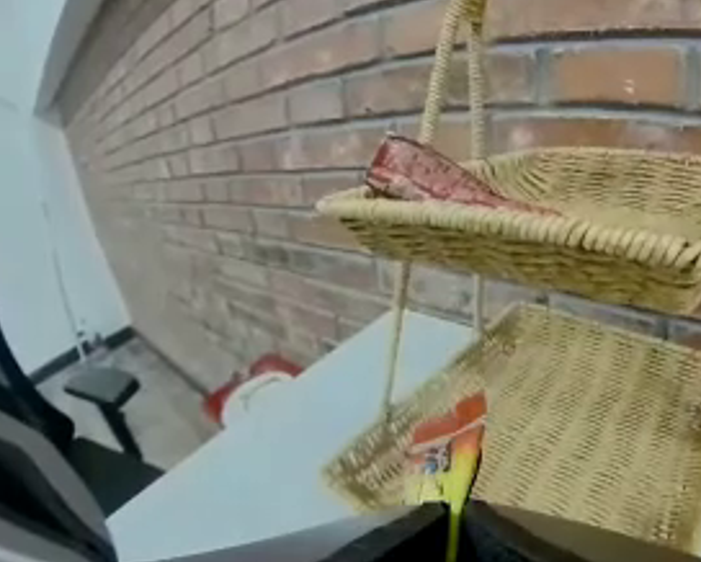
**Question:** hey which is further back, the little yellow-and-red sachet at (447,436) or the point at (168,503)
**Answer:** point at (168,503)

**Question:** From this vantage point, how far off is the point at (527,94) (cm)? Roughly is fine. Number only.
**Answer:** 31

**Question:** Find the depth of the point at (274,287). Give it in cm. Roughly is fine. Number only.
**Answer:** 78

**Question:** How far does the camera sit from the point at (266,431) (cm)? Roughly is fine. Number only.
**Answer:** 37

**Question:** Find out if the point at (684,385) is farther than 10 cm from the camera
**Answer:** yes

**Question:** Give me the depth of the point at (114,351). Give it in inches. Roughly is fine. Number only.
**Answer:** 96

